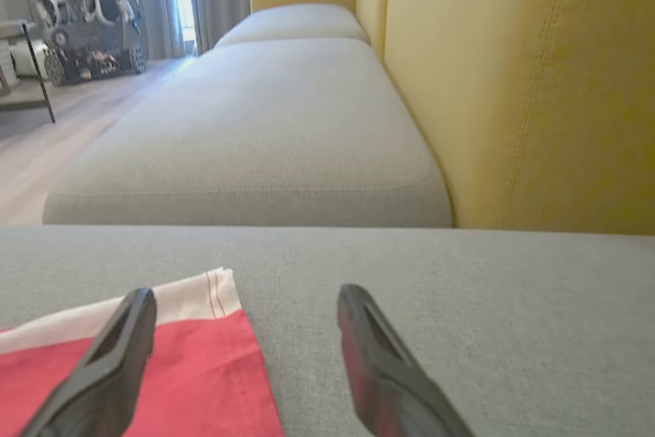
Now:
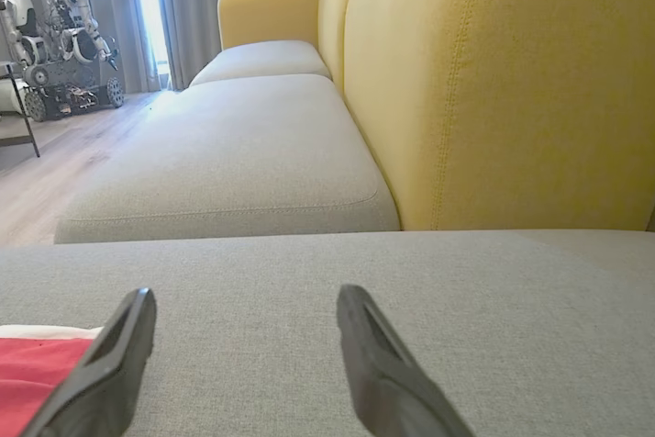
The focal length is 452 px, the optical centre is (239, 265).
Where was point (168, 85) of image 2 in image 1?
[193, 52]
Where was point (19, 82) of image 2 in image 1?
[38, 43]
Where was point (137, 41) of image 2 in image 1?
[162, 4]
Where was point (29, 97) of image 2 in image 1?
[49, 60]
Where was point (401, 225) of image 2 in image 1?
[455, 217]
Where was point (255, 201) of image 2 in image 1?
[277, 181]
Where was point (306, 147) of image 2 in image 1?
[342, 117]
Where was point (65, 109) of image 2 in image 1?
[85, 74]
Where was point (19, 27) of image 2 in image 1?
out of view
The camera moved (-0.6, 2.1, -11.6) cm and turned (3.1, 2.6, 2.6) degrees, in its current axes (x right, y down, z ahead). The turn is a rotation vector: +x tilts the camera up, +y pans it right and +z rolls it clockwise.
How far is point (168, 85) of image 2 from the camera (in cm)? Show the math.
Same point in image 1: (193, 52)
Lens distortion: small
Without the rotation = (193, 52) rotated by (-3.1, -2.6, -2.6) degrees = (165, 83)
Shift in x = 165 − 168 = -3 px, too small to triangulate
Estimated depth ≈ 374.7 cm
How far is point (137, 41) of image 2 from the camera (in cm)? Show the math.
Same point in image 1: (162, 4)
Lens distortion: small
Without the rotation = (162, 4) rotated by (-3.1, -2.6, -2.6) degrees = (132, 38)
Shift in x = 132 − 137 = -5 px, too small to triangulate
Estimated depth ≈ 358.3 cm
